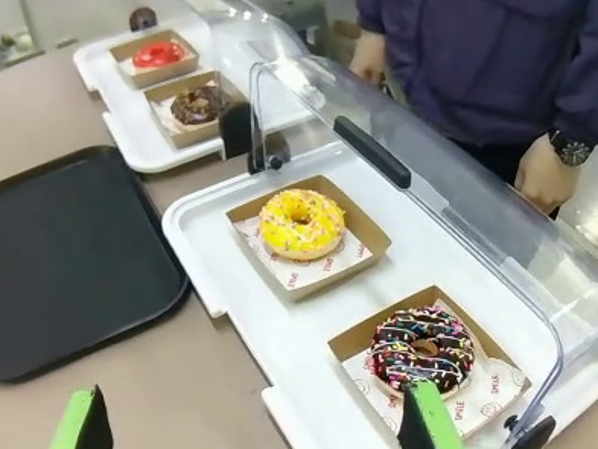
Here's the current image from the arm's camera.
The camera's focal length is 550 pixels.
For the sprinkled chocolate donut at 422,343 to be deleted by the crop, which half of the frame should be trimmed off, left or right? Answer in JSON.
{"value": "right"}
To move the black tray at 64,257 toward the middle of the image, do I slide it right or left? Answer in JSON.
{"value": "right"}
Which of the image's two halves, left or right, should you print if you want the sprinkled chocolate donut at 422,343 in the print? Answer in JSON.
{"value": "right"}
